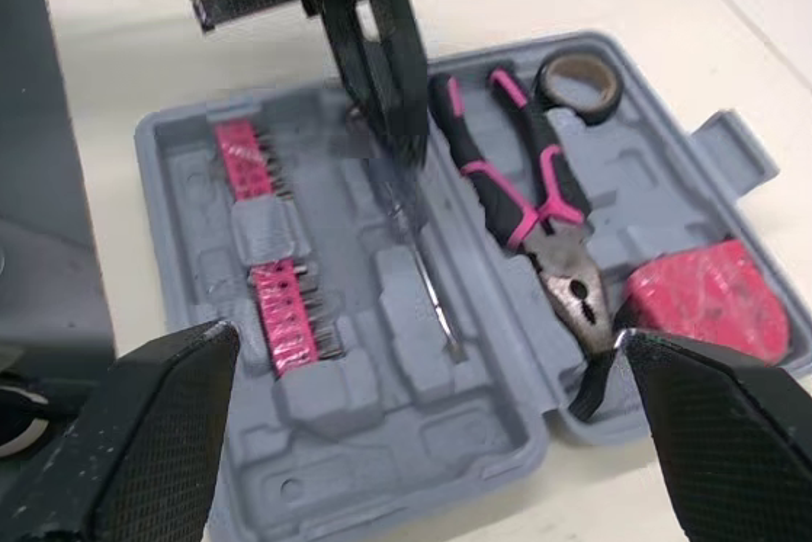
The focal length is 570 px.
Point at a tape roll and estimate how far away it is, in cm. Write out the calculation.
Pixel: (577, 66)
Edges: (539, 68), (621, 97)
Apparent size = √((621 − 539)² + (97 − 68)²) = 87 px
Physical size ≈ 4.4 cm
Depth = focal length × physical size / apparent size = 570 × 4.4 / 87 = 28.8 cm
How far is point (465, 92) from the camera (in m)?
0.29
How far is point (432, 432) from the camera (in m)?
0.22
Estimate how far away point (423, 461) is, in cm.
21.1
